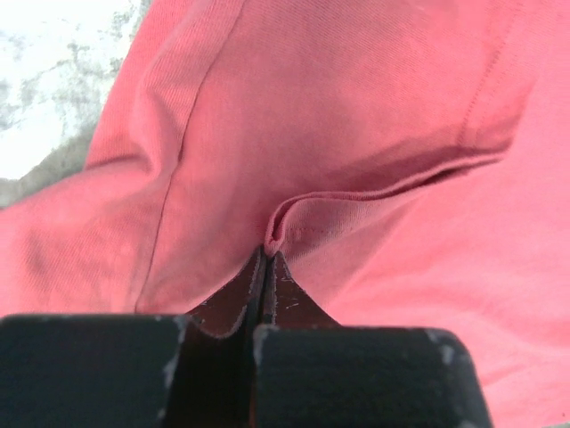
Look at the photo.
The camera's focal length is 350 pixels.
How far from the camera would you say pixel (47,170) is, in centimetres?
12.5 cm
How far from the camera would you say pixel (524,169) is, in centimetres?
17.6 cm
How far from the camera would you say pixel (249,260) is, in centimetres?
12.8 cm
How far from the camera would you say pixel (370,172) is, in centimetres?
15.6 cm
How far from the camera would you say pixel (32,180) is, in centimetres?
12.5 cm
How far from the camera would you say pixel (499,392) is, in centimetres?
28.4 cm
